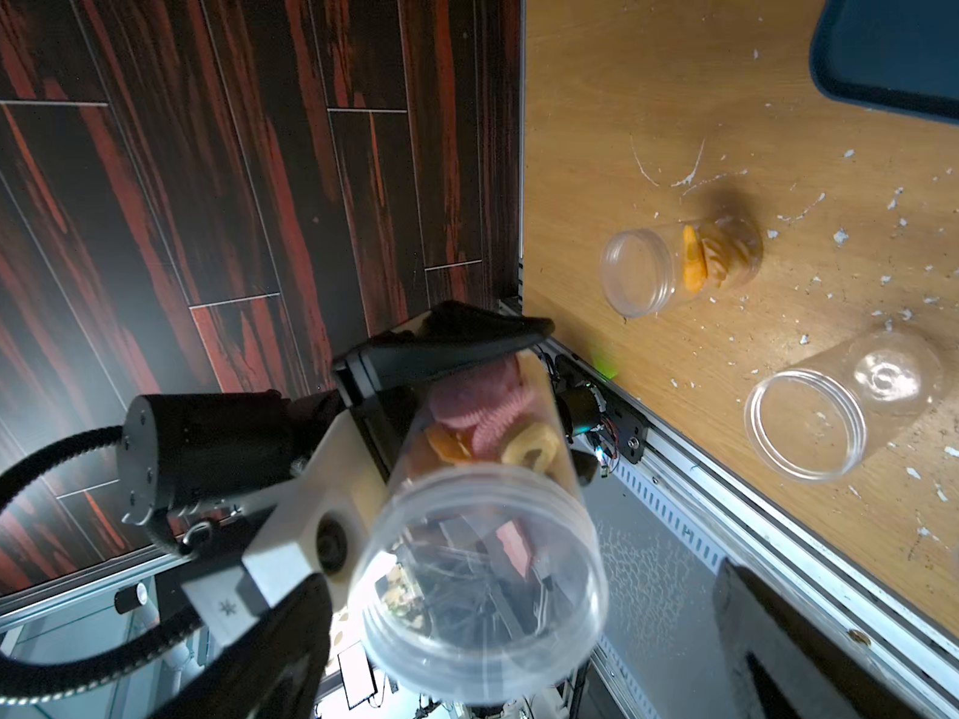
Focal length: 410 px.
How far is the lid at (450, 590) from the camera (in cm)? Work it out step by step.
True size ≈ 6.0 cm
Opposite edges: (359, 612), (599, 556)
Size in pixels = √((599 - 359)² + (612 - 556)²) = 246 px
Depth = focal length · true size / size in pixels = 410 · 6.0 / 246 = 10.0 cm
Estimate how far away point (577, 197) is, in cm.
54.6
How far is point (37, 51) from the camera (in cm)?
41.6
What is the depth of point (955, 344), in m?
0.259
